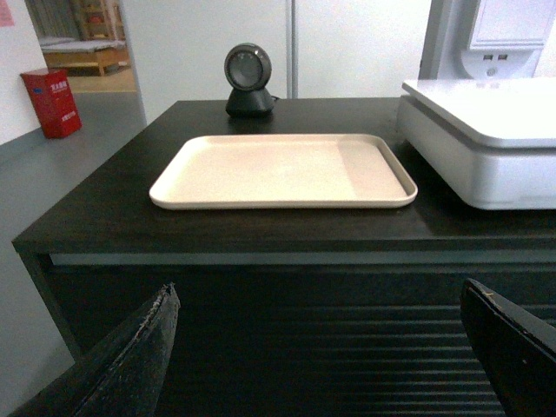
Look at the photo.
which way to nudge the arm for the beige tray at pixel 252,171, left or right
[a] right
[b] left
b
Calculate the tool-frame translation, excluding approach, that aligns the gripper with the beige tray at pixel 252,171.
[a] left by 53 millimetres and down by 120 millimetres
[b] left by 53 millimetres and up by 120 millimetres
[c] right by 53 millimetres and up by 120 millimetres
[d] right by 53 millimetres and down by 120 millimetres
a
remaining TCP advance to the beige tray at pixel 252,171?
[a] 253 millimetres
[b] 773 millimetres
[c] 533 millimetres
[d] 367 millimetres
d
